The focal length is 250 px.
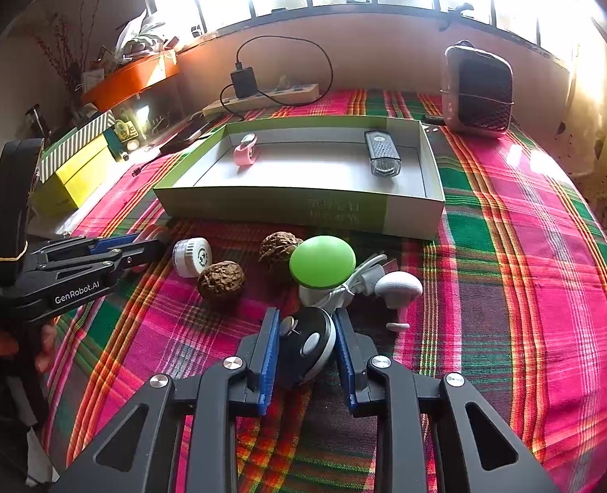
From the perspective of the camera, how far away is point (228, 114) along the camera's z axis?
0.46 metres

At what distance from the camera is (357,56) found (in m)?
0.42

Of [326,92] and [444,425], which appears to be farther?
[326,92]

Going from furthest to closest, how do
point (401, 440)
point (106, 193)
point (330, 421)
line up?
1. point (106, 193)
2. point (330, 421)
3. point (401, 440)

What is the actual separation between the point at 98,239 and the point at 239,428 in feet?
0.61

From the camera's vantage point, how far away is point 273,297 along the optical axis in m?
0.15

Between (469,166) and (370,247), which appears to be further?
(469,166)

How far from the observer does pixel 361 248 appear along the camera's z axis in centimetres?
16.2

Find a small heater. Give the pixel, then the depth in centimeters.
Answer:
[478, 91], 21.4 centimeters

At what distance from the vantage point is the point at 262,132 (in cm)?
28.4

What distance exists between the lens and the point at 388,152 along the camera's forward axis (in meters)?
0.20

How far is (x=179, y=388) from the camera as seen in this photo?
0.07 m

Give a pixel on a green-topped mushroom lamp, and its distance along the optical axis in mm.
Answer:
[322,261], 123 mm

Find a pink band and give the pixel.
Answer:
(246,153)

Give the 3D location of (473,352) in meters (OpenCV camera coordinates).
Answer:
(0.093, 0.057, 0.102)

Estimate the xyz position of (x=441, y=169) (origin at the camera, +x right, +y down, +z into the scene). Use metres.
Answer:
(0.140, -0.079, 0.215)

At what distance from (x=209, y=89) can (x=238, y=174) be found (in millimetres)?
483

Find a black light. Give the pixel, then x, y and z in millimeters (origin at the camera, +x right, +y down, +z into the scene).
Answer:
(381, 157), at (67, -76, 195)

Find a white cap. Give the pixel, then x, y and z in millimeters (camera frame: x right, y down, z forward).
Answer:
(191, 257), at (-73, 7, 149)

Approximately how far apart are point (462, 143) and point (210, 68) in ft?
1.99

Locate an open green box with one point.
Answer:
[289, 209]

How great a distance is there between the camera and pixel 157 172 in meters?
0.32

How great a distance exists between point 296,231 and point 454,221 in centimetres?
12.4
